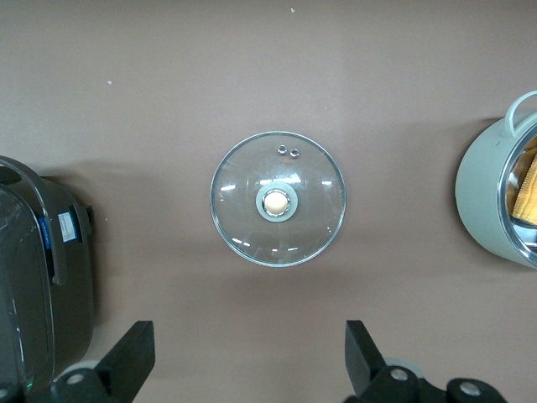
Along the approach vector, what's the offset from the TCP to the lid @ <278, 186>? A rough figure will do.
The lid @ <278, 186> is 0.38 metres ahead.
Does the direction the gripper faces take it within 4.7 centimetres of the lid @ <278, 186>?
No
